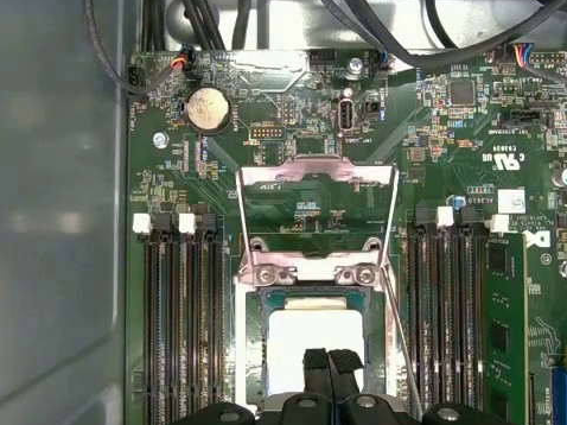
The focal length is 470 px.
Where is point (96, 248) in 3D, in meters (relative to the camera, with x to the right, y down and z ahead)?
(-0.080, 0.015, 0.204)

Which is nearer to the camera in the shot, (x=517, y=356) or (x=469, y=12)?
(x=517, y=356)

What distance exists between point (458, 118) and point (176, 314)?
0.164 metres

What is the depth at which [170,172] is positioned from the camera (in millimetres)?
229

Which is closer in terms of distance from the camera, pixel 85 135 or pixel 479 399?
pixel 85 135

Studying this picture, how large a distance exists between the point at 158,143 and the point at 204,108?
0.028 metres

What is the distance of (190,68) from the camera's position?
216 mm

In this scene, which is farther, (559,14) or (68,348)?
(559,14)

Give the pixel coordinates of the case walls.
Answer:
(31,198)

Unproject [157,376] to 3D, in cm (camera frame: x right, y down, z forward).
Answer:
(-5.9, 7.7, 22.6)

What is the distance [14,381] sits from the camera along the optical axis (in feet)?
0.487

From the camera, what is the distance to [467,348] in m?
0.218

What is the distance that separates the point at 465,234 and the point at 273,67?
120 millimetres

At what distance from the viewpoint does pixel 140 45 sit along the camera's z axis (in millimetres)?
242

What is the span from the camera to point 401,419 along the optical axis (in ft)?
0.348

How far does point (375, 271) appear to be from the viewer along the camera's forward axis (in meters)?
0.219

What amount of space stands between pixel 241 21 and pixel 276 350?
0.539ft

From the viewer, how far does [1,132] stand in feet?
0.457

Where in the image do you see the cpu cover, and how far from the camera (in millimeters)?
(316,165), 220 millimeters
